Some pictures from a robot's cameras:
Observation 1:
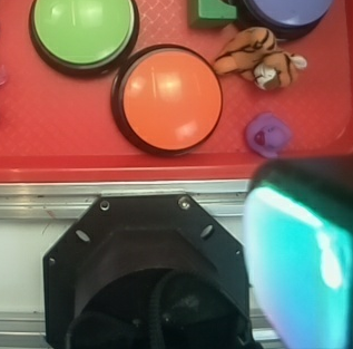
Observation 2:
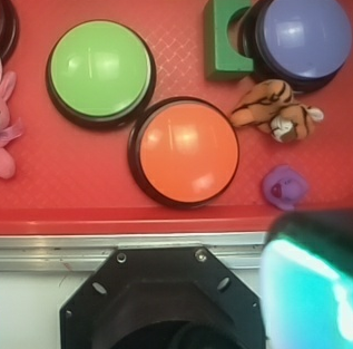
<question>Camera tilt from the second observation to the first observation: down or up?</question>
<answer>down</answer>
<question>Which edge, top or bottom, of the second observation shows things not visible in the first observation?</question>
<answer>top</answer>
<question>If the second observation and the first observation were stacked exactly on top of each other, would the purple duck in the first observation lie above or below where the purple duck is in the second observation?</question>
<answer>above</answer>
